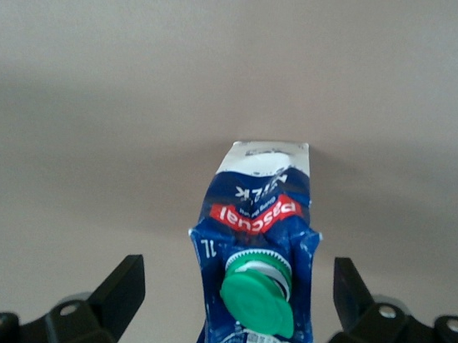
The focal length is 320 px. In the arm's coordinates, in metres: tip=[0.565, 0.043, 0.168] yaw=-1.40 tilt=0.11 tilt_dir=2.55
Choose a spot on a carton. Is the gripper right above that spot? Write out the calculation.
Carton: pixel (257, 206)
Spot straight below the gripper: (242, 265)
Gap right in the image ≈ 0.006 m
Gap up in the image ≈ 0.024 m
Image right, in the arm's axes = (cos(yaw), sin(yaw)) = (cos(-1.40), sin(-1.40)) = (0.170, -0.985)
Image up, in the arm's axes = (-sin(yaw), cos(yaw)) = (0.985, 0.170)
Move = gap right * image right + gap up * image up = 0.006 * (0.170, -0.985) + 0.024 * (0.985, 0.170) = (0.025, -0.002) m
New position = tip + move = (0.565, 0.043) + (0.025, -0.002) = (0.590, 0.041) m
Length of the move = sqrt(0.025^2 + (-0.002)^2) = 0.025 m
Lined up (within 0.02 m)? 0.025 >= 0.02, so no
